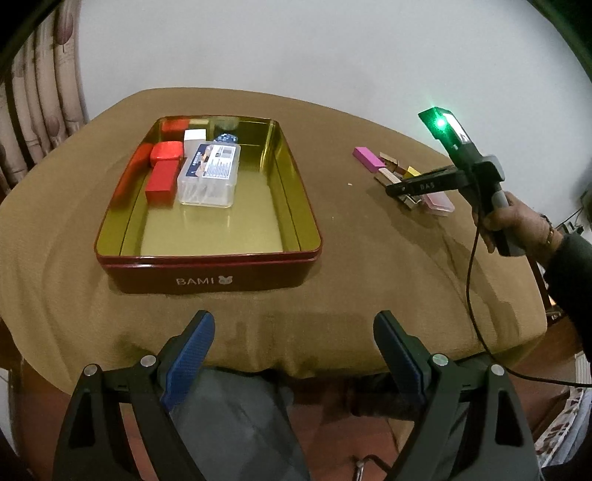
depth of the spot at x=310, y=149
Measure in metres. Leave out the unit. 0.393
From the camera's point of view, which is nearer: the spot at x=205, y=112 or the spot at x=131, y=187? spot at x=131, y=187
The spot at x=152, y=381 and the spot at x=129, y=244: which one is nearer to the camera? spot at x=152, y=381
